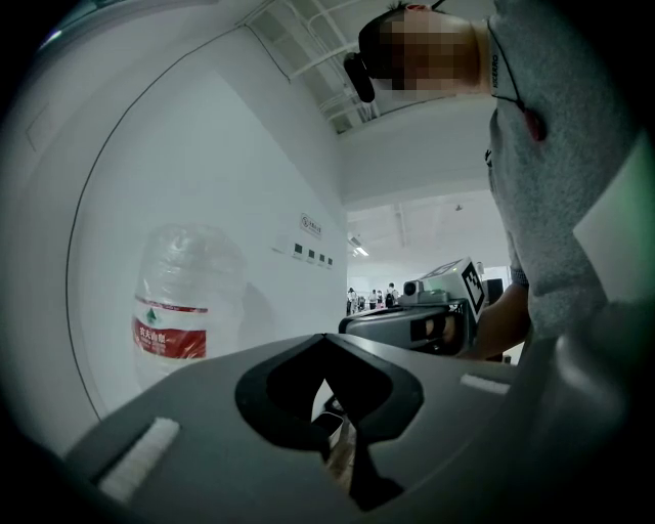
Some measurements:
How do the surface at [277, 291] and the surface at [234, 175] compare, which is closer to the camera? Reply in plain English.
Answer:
Going with the surface at [234, 175].
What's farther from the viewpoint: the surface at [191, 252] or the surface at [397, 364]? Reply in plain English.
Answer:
The surface at [191, 252] is further away.
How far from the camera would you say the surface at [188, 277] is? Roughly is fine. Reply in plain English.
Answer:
Approximately 24 centimeters.
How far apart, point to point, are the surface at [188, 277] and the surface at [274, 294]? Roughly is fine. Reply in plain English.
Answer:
roughly 53 centimeters
